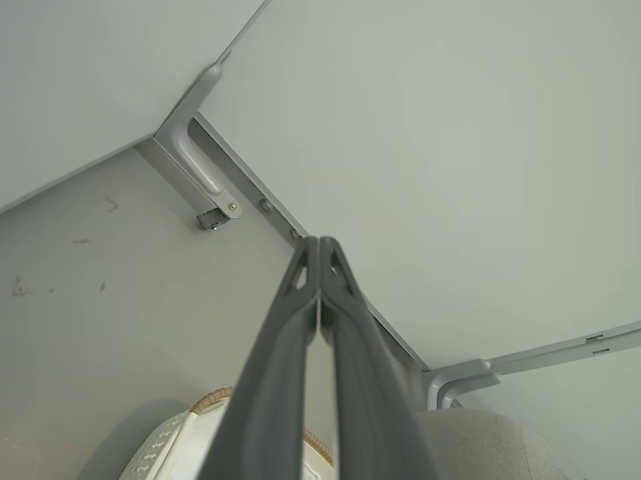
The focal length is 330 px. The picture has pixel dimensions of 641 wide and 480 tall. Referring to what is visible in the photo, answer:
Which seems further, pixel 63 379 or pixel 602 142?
pixel 602 142

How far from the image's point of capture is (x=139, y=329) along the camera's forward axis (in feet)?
1.549

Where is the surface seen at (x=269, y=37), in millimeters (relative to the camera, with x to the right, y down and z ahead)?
(-84, -340, 531)

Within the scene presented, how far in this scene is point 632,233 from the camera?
0.571 meters

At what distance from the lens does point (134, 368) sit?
44.6 centimetres

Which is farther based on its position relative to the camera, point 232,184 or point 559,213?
point 232,184

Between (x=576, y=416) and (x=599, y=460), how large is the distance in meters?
0.235

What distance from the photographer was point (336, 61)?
52.9 cm

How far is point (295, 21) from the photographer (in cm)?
50.9

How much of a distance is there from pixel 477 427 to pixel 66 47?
0.776m

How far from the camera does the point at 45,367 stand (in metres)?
0.372

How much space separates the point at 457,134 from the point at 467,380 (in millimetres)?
667

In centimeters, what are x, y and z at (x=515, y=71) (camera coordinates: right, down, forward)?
(28.9, -25.0, 47.5)

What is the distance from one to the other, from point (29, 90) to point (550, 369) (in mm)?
1058

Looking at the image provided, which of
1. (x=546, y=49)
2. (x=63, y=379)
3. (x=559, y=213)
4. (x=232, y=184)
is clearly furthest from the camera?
(x=232, y=184)

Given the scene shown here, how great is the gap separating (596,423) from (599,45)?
0.940 m

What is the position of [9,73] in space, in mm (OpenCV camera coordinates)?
(-189, -102, 181)

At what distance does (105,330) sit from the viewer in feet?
1.435

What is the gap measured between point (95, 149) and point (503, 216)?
0.661m

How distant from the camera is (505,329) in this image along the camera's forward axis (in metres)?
0.771

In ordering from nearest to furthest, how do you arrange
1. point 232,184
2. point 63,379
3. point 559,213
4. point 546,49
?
point 63,379 < point 546,49 < point 559,213 < point 232,184

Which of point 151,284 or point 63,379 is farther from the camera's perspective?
point 151,284

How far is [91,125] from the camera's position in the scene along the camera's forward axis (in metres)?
0.318
